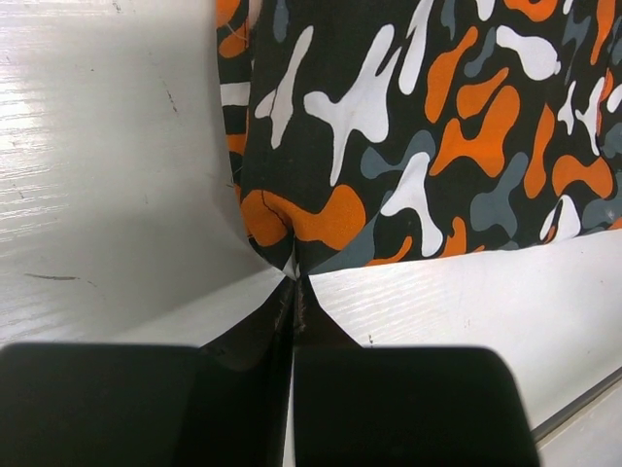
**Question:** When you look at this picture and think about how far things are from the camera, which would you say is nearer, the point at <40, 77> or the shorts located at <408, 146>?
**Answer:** It's the point at <40, 77>.

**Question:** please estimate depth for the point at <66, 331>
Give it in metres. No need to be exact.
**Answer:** About 0.13 metres from the camera.

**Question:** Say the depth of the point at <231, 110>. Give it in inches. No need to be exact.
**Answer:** Somewhere near 5 inches.

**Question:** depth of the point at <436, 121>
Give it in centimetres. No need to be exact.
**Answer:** Looks like 17 centimetres.

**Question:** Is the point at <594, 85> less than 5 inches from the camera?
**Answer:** no

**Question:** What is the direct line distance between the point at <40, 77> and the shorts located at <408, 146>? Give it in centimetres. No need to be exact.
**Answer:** About 13 centimetres.

